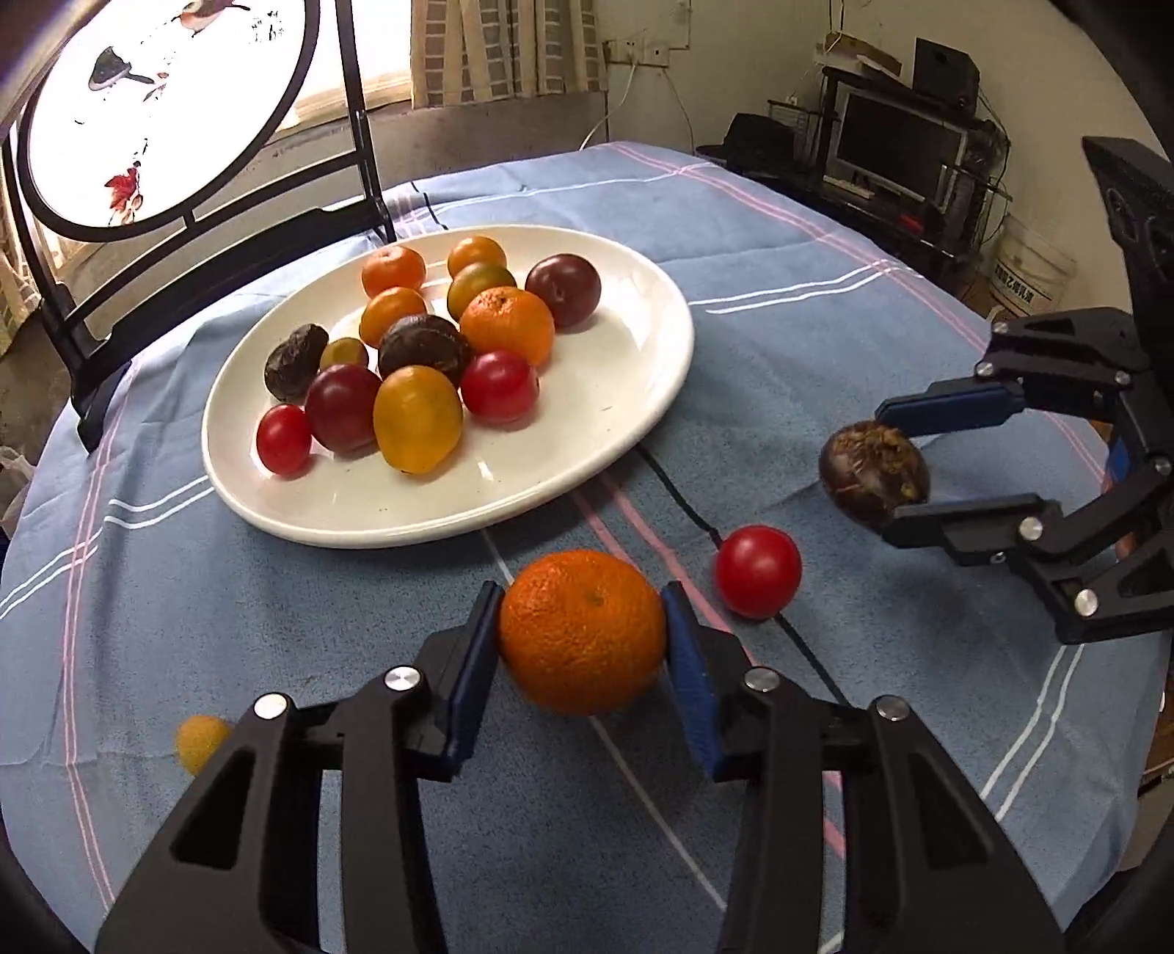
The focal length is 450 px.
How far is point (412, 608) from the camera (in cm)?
14.6
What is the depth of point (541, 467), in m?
0.18
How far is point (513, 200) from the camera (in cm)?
41.7
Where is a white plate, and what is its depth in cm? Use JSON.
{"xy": [613, 372], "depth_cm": 21.0}
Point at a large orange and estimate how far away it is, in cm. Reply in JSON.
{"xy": [580, 627], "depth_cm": 9.7}
